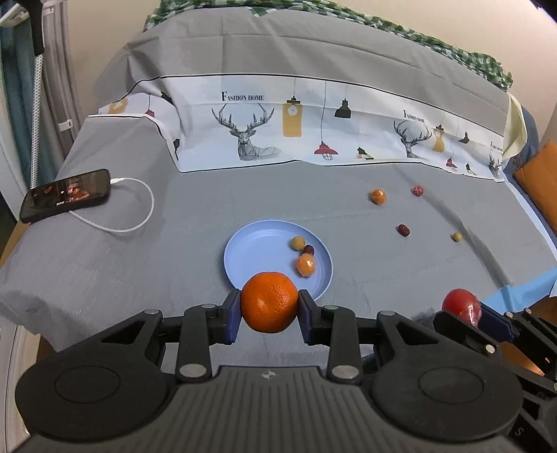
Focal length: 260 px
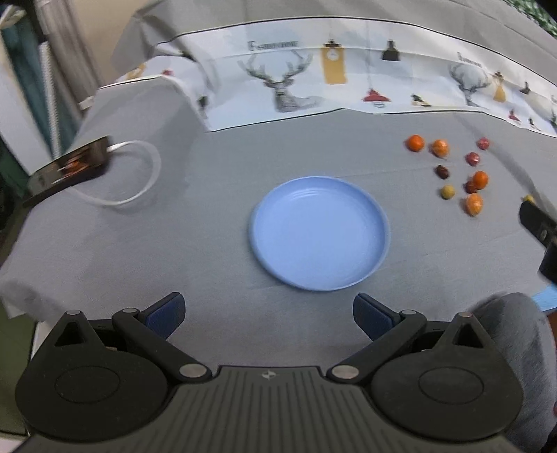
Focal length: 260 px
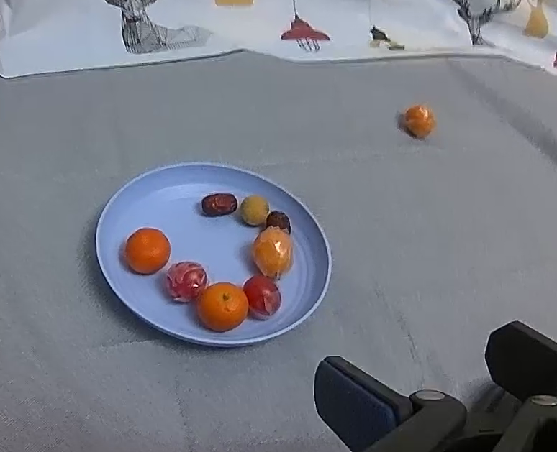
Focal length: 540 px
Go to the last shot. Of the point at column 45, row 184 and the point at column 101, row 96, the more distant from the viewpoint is the point at column 101, row 96.
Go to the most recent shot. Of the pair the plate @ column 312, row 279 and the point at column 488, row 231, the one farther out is the point at column 488, row 231.
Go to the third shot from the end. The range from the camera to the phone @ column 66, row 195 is 11.6 in.
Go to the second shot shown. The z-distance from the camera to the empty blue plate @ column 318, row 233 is 14.9 in.
